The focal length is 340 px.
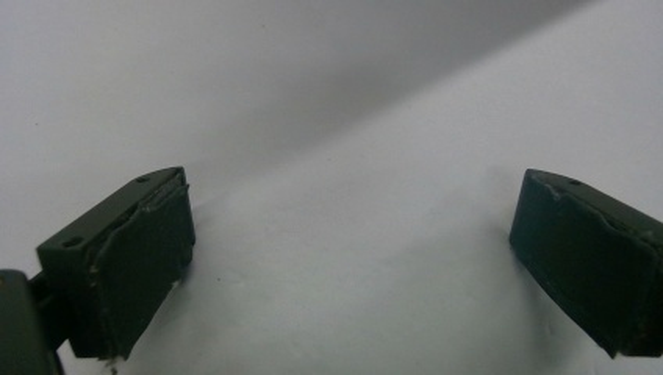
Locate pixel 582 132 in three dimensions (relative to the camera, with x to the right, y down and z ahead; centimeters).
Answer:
(8.4, -1.9, 11.2)

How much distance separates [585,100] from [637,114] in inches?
0.66

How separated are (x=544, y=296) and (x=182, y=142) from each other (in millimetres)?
113

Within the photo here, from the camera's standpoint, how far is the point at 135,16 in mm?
131

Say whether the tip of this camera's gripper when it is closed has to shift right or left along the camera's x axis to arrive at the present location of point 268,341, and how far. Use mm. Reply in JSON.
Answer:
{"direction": "left", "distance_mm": 27}

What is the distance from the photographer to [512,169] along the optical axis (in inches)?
4.25

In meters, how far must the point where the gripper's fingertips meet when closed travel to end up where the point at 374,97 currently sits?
0.03

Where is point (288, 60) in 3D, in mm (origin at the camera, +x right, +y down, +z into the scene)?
(-16, -46, 123)

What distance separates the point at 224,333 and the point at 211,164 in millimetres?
50

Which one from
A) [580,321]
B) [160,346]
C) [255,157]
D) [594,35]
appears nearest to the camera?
[580,321]

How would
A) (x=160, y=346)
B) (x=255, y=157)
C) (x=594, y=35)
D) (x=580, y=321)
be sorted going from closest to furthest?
(x=580, y=321) → (x=160, y=346) → (x=255, y=157) → (x=594, y=35)

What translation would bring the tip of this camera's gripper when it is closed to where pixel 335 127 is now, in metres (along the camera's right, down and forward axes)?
(-0.009, -0.022, 0.001)

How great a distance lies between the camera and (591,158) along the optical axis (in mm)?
108

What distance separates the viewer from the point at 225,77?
0.12 m

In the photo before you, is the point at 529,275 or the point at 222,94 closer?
the point at 529,275

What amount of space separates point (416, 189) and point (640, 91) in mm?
91

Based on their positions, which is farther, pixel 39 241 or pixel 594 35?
pixel 594 35

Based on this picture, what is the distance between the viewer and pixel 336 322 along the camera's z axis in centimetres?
9.2

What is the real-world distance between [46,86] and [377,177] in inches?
4.68

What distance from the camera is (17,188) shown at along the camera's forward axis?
4.05 inches

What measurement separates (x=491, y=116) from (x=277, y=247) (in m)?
0.08

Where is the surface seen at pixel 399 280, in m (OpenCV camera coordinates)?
(0.019, 0.026, 0.096)

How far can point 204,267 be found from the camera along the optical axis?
0.10 metres

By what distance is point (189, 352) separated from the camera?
0.291 feet

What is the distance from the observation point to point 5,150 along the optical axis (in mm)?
108

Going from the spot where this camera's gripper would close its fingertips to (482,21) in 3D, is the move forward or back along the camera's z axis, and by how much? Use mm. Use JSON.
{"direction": "forward", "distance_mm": 21}
